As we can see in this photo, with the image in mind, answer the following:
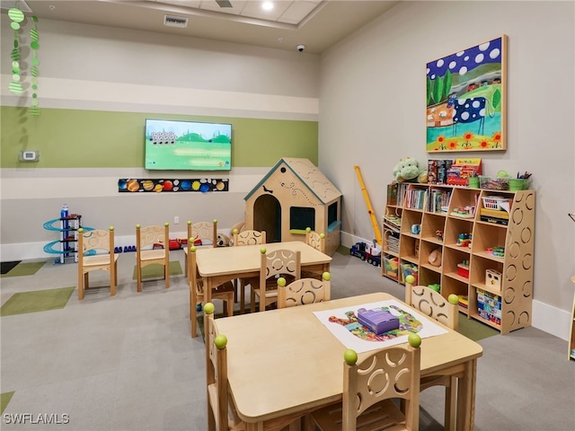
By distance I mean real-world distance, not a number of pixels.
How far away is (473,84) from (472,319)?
220 cm

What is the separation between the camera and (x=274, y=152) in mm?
6336

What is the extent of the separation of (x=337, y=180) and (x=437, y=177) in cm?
244

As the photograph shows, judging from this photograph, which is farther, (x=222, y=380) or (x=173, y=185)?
(x=173, y=185)

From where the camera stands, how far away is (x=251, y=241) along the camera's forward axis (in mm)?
3691

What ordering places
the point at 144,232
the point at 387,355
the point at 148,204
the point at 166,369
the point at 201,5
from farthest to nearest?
the point at 148,204 → the point at 201,5 → the point at 144,232 → the point at 166,369 → the point at 387,355

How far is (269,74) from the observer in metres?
6.12

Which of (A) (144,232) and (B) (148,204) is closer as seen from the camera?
(A) (144,232)

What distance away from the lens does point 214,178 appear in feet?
19.5

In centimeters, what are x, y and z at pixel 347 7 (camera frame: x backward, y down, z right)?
(-455, -269, 77)

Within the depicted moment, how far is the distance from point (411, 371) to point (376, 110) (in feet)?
13.9

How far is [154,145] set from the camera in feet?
18.1

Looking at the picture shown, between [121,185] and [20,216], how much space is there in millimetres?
1402

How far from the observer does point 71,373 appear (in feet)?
7.59

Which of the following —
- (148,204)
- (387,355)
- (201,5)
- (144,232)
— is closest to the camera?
(387,355)

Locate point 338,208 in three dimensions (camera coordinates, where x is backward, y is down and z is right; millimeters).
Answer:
(-5844, -112, 844)

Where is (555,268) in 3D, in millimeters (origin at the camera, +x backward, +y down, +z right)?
(-2822, 429, 2154)

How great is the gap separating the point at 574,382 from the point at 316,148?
516 centimetres

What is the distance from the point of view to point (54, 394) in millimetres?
2109

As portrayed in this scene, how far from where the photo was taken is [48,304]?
3432mm

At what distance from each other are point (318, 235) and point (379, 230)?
1933 mm

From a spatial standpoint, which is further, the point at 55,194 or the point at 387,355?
the point at 55,194

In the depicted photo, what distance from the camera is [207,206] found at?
596 cm
